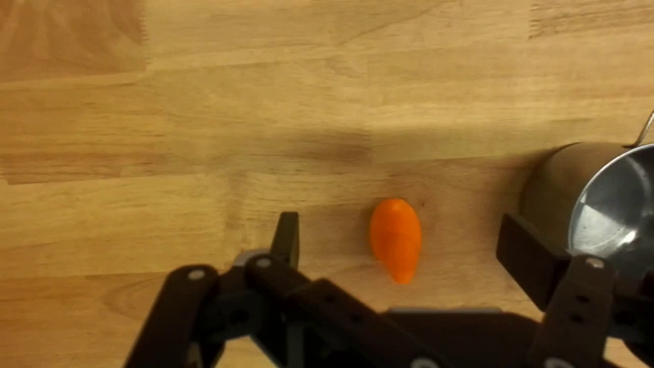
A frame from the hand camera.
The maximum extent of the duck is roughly 58 millimeters.
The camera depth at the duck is 256 millimeters.
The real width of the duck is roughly 37 millimeters.
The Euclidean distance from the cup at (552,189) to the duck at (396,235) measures 100 millimeters.
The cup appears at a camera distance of 231 millimeters.
